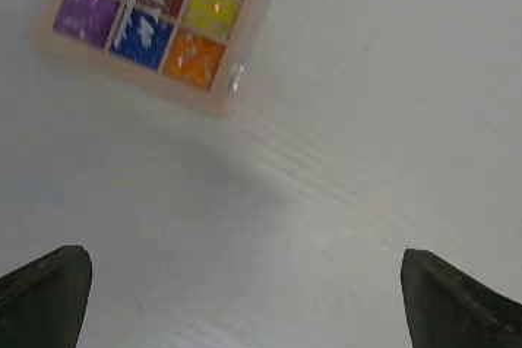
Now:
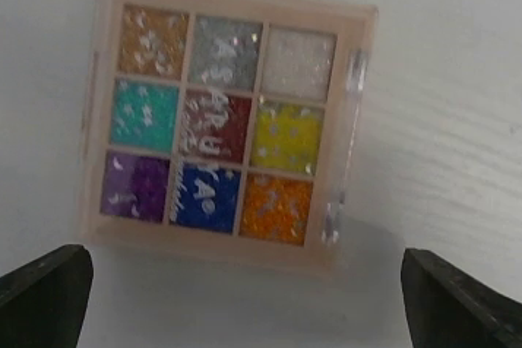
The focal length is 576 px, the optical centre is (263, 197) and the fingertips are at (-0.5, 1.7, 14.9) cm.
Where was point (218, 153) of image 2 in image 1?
[163, 4]
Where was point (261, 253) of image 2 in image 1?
[175, 89]
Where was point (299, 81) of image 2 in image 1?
out of view
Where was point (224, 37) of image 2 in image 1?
out of view
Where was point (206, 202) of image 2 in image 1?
[145, 38]
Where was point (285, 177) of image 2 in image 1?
[206, 38]
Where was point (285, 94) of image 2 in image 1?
out of view
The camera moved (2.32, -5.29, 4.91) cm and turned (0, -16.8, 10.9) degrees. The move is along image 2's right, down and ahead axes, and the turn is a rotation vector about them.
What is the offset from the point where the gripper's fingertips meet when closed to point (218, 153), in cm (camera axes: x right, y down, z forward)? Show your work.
In image 1: (163, 4)
Lens distortion: small
Without the rotation = (163, 4) rotated by (0, 16.8, -10.9) degrees = (298, 13)
Disparity in y = 13 - 153 = -140 px
Pixels from centre = 13 - 197 = -184 px
Depth = (focal length · move down - pixels from centre · move ahead) / disparity = (576 · (-5.29) - (-184) · 4.91) / (-140) = (-3047.04 - (-903.44)) / (-140) = -2143.6 / (-140) = 15.3 cm
Right of the camera = (x - centre x) · depth / focal length = (218 - 263) · 15.3 / 576 = -1.2 cm
Down from the camera = (y - centre y) · depth / focal length = (153 - 197) · 15.3 / 576 = -1.2 cm
Offset = (right, down, depth) - fingertips = (-1.2, -1.2, 15.3) - (-0.5, 1.7, 14.9) = (-0.7, -2.9, 0.4) cm
Between the fingers? no
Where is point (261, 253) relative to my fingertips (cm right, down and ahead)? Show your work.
In image 1: (175, 89)
Lens distortion: small
Without the rotation = (175, 89) rotated by (0, 16.8, -10.9) degrees = (325, 92)
Disparity in y = 92 - 253 = -161 px
Pixels from centre = 92 - 197 = -105 px
Depth = (focal length · move down - pixels from centre · move ahead) / disparity = (576 · (-5.29) - (-105) · 4.91) / (-161) = (-3047.04 - (-515.55)) / (-161) = -2531.49 / (-161) = 15.7 cm
Right of the camera = (x - centre x) · depth / focal length = (261 - 263) · 15.7 / 576 = -0.1 cm
Down from the camera = (y - centre y) · depth / focal length = (253 - 197) · 15.7 / 576 = 1.5 cm
Offset = (right, down, depth) - fingertips = (-0.1, 1.5, 15.7) - (-0.5, 1.7, 14.9) = (0.4, -0.2, 0.8) cm
Between the fingers? maybe
